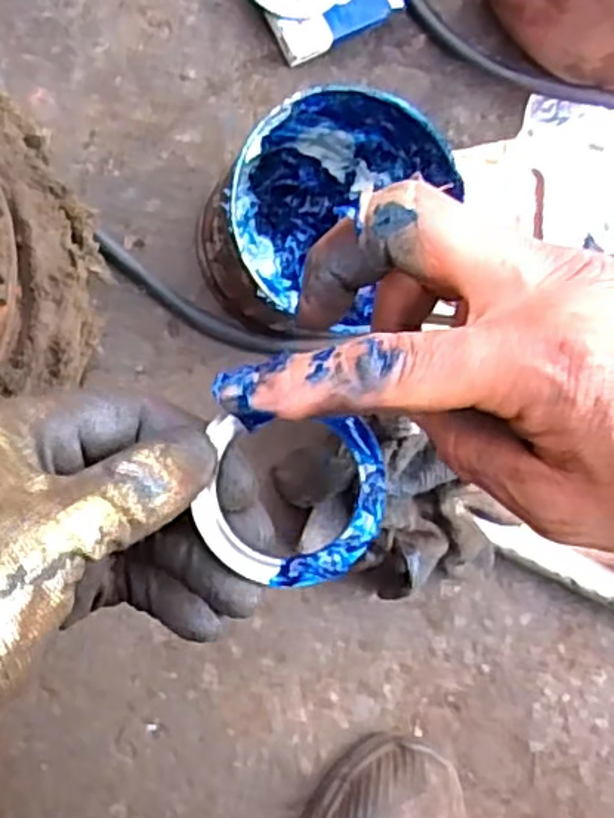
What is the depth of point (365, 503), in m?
0.262
